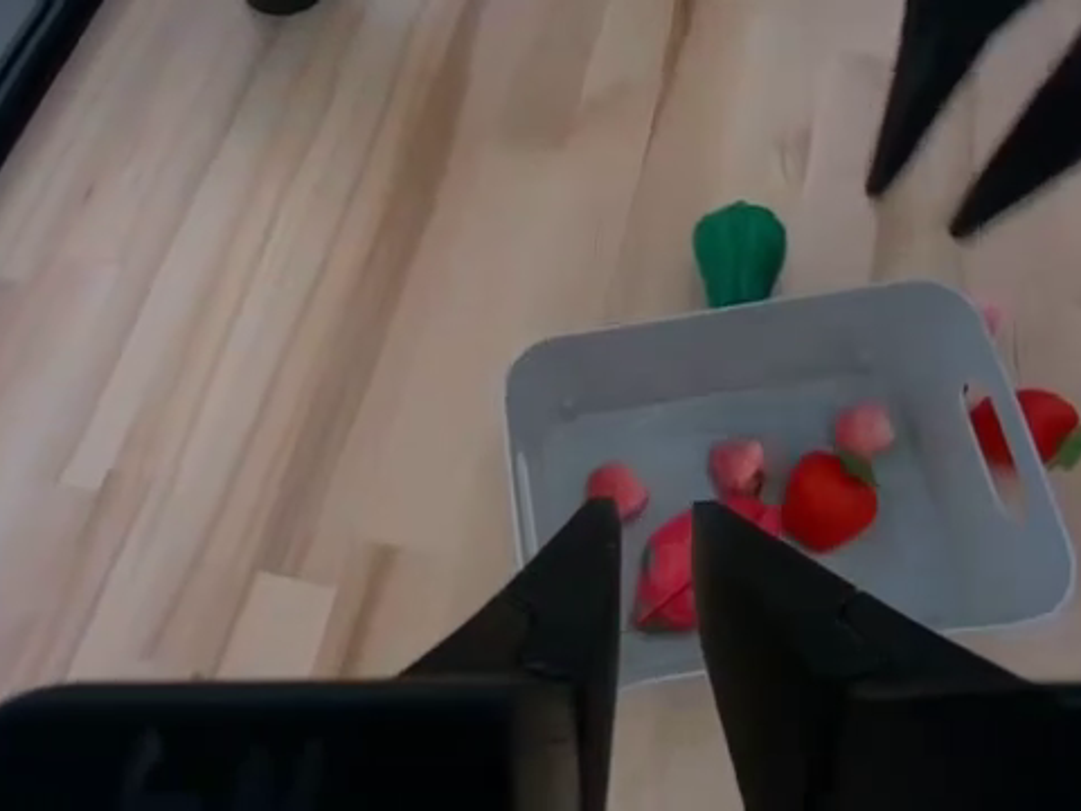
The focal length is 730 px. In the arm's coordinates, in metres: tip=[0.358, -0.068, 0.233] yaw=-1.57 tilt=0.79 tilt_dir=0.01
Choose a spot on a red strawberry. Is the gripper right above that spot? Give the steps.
Red strawberry: pixel (735, 458)
Where the gripper would land: (619, 684)
Offset right in the image ≈ 0.054 m
Offset up in the image ≈ 0.095 m
Image right, in the arm's axes = (cos(yaw), sin(yaw)) = (cos(-1.57), sin(-1.57)) = (0.001, -1.000)
Image up, in the arm's axes = (-sin(yaw), cos(yaw)) = (1.000, 0.001)
Move = offset right × image right + offset up × image up = 0.054 × (0.001, -1.000) + 0.095 × (1.000, 0.001) = (0.095, -0.054) m
New position = tip + move = (0.358, -0.068) + (0.095, -0.054) = (0.453, -0.122) m
Distance to move = √(0.095² + (-0.054)²) = 0.109 m
Lined up (within 0.02 m)? 0.109 ≥ 0.02, so no
